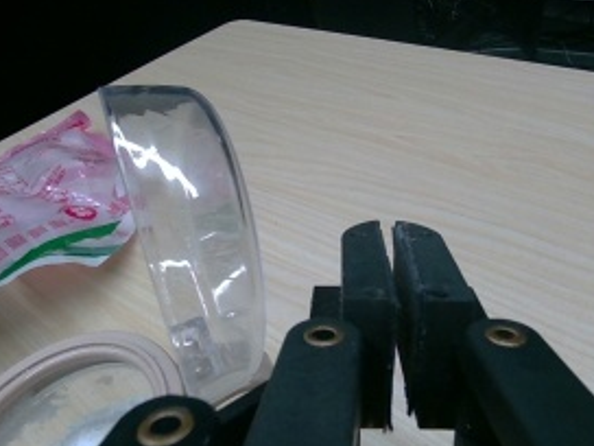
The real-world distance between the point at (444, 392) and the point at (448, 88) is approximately 41 cm.
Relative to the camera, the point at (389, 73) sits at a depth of 49 cm.
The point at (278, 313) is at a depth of 28 cm.
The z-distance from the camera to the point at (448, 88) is 44 cm.
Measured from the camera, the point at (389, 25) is 157 cm away.
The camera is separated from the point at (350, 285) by 8 cm.
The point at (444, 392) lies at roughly 8 cm from the camera.
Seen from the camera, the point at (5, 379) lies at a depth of 17 cm.
